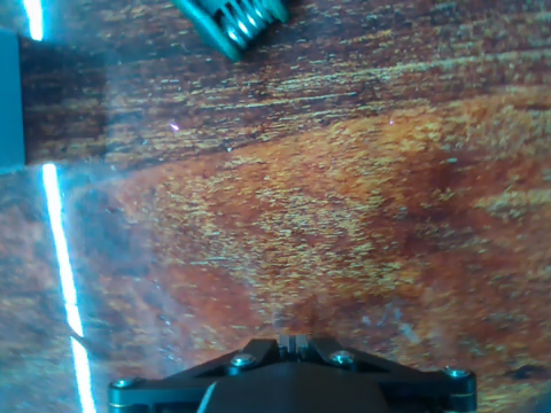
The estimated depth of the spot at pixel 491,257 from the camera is 25.0cm.
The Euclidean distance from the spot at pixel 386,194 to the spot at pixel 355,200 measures 1.5cm.
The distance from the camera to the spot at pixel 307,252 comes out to 26.5cm.
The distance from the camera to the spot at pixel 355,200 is 25.6cm.
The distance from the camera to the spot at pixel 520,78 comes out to 23.5cm.
